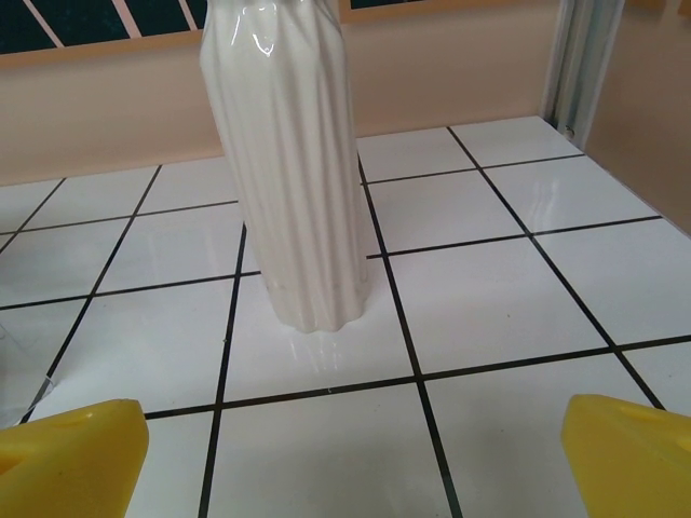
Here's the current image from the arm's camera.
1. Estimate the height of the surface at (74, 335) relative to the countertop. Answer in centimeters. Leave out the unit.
0.0
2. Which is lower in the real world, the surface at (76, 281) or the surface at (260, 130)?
surface at (76, 281)
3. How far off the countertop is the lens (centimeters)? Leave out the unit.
18.0
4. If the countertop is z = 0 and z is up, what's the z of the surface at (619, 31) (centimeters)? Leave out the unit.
7.4
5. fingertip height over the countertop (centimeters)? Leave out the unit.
9.5
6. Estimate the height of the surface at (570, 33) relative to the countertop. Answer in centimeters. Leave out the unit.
7.0
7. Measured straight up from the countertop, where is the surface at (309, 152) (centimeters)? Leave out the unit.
10.7
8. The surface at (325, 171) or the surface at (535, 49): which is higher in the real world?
surface at (325, 171)
